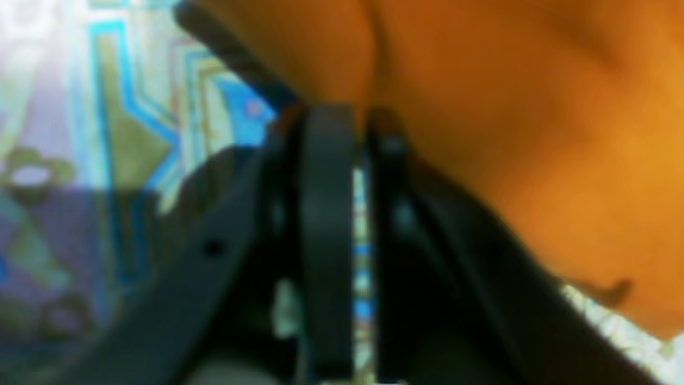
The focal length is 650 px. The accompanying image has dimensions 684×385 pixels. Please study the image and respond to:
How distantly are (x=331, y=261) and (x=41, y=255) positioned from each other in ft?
0.284

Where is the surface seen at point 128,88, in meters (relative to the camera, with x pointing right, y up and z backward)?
(-0.049, 0.024, -0.149)

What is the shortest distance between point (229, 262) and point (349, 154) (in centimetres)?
2.7

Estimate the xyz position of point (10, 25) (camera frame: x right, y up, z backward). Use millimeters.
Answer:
(-71, 35, -139)

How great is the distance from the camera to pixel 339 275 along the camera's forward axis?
96 millimetres

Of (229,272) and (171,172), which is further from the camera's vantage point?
(171,172)

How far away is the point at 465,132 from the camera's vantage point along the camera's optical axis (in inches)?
5.90

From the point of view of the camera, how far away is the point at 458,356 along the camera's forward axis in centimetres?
7.9

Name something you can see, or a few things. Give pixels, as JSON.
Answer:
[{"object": "shirt", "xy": [658, 60]}]

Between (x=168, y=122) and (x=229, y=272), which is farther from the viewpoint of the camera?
(x=168, y=122)

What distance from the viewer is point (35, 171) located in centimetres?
14.6

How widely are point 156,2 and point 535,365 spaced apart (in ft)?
0.392

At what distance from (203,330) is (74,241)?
0.093 m

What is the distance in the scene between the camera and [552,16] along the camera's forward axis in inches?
5.92

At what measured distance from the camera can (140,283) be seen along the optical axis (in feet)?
0.518

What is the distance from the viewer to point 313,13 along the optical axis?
14.1 cm

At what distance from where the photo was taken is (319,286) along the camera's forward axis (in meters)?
0.096
